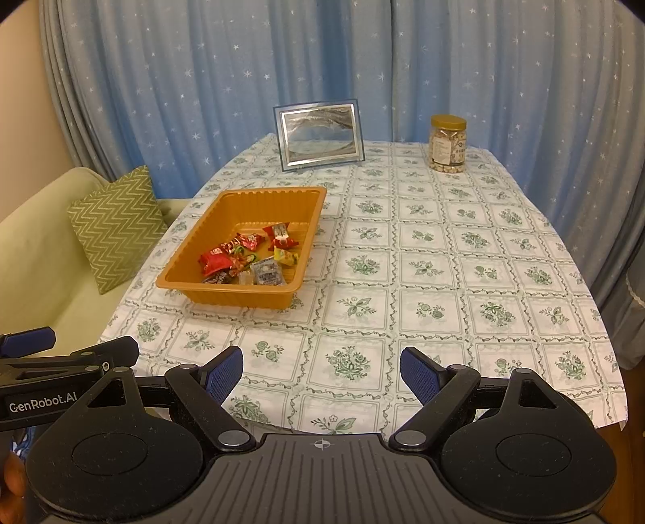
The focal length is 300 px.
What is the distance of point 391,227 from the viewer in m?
0.541

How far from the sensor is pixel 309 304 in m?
0.421

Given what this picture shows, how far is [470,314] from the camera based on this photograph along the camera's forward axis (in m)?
0.376

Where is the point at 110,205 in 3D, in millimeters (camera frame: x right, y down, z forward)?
(-791, -275, 903)

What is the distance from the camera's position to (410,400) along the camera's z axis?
0.989 ft

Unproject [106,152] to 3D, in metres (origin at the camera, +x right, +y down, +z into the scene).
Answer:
(-1.016, -0.599, 1.057)

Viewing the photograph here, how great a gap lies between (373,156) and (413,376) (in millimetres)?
791

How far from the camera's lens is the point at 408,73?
75.1 cm

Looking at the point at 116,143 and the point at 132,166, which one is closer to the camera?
the point at 116,143

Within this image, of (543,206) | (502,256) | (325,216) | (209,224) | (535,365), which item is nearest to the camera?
(535,365)

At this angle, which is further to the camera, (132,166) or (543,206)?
(132,166)

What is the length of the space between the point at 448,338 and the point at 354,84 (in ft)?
2.673

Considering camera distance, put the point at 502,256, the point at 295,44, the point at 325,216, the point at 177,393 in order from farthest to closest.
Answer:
1. the point at 295,44
2. the point at 325,216
3. the point at 502,256
4. the point at 177,393

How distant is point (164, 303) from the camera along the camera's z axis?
444 millimetres

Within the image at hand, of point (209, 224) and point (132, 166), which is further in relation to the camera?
point (132, 166)

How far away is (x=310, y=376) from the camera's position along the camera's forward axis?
338 millimetres

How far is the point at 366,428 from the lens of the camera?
0.931 ft

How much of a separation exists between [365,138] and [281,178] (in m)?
0.375

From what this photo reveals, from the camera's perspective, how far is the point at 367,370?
1.105 ft

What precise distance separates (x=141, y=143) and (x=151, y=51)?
0.421 m

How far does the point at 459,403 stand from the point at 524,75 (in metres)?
1.151

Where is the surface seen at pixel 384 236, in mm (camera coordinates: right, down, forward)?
(111, -77, 524)

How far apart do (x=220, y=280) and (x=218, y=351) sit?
0.394ft
